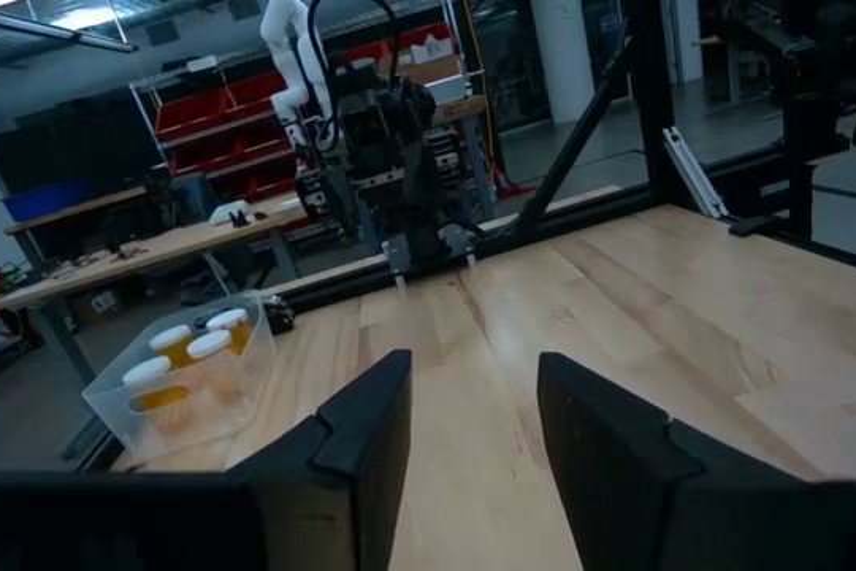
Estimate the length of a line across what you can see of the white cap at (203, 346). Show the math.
Real size: about 4.2 cm
Edges: (189, 354), (228, 334)
Apparent size = sqrt((228 - 189)^2 + (354 - 334)^2) = 44 px
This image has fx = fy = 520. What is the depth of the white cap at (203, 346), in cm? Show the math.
Distance from the camera = focal length * real size / apparent size = 520 * 4.2 / 44 = 49.6 cm
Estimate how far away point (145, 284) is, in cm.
435.4
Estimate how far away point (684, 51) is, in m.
4.97
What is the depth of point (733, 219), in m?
0.66
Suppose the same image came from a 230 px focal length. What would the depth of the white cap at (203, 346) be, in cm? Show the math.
Distance from the camera = focal length * real size / apparent size = 230 * 4.2 / 44 = 22.0 cm
